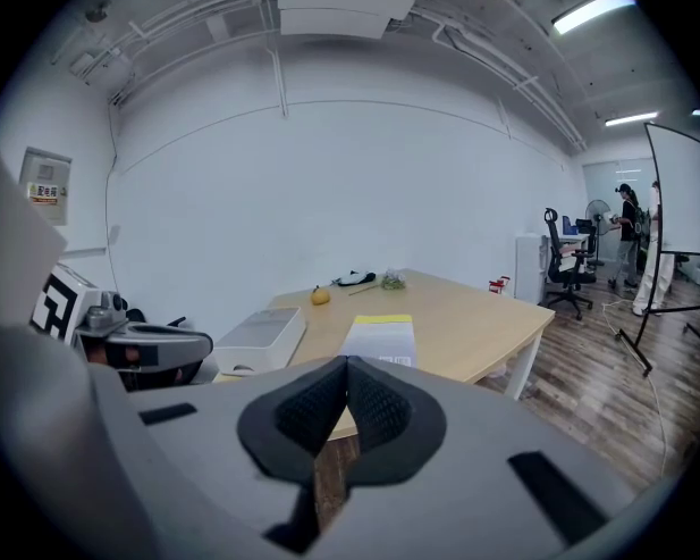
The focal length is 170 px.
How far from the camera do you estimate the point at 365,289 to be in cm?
96.4

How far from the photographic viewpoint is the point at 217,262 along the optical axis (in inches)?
39.78

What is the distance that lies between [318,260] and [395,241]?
1.935 ft

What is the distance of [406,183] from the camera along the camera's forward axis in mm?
1184

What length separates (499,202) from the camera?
1.422 metres

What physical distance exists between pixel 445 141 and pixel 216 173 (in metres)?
1.904

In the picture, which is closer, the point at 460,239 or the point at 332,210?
the point at 332,210

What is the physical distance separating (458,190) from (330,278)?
138.6 cm

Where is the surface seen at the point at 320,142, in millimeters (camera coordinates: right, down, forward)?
(-210, -970, 1004)

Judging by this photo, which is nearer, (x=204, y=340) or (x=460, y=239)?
(x=204, y=340)

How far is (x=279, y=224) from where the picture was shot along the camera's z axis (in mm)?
1060

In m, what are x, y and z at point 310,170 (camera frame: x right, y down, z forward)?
(-0.272, -0.743, 1.033)

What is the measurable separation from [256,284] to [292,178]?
2.491 ft

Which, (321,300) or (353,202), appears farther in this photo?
(353,202)

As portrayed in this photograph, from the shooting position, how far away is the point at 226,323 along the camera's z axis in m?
1.095

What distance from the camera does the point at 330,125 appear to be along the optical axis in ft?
3.242

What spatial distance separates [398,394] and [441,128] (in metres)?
1.982

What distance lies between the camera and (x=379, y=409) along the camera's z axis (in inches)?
2.70

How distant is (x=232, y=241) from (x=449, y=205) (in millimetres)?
1739

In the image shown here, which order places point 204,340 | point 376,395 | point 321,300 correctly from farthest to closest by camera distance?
point 321,300
point 204,340
point 376,395

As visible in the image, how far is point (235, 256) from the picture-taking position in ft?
3.386

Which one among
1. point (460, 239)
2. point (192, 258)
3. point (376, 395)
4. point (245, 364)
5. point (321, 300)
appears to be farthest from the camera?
point (460, 239)

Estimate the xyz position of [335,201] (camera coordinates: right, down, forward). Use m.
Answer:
(-0.102, -0.537, 1.108)
